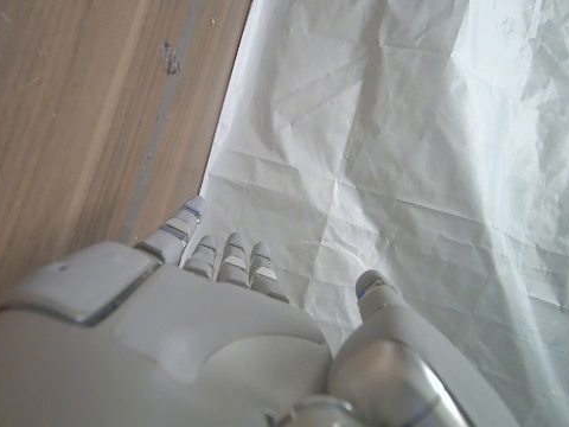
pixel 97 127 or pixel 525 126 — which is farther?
pixel 525 126

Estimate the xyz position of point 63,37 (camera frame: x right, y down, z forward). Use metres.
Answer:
(-0.101, -0.074, 0.113)

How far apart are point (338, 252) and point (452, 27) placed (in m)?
0.386

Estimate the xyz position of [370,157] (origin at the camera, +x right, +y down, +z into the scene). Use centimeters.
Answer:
(14.8, -9.1, 49.3)

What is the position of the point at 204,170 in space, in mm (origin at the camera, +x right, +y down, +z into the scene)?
(-142, -69, 453)

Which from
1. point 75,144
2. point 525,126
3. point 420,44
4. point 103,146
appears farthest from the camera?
point 525,126

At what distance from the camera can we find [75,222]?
15.0 centimetres

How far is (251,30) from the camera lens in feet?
1.570

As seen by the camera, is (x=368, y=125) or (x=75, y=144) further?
(x=368, y=125)

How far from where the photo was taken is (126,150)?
0.616ft

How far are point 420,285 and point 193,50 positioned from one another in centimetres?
48.8

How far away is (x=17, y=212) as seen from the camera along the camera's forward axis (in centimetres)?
10.9

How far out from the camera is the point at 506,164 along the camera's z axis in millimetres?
524

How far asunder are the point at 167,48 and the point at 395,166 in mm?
401

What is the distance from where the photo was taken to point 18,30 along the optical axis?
3.65 inches

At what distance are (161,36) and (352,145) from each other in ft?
1.203

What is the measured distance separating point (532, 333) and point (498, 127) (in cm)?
34.1

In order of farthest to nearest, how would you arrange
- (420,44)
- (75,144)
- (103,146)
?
(420,44), (103,146), (75,144)

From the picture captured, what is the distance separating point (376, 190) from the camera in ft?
1.619

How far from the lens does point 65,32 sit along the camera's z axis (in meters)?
0.113

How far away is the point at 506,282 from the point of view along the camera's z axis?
49.9 cm

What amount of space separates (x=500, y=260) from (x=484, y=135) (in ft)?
0.648

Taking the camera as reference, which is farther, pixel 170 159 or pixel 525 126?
pixel 525 126
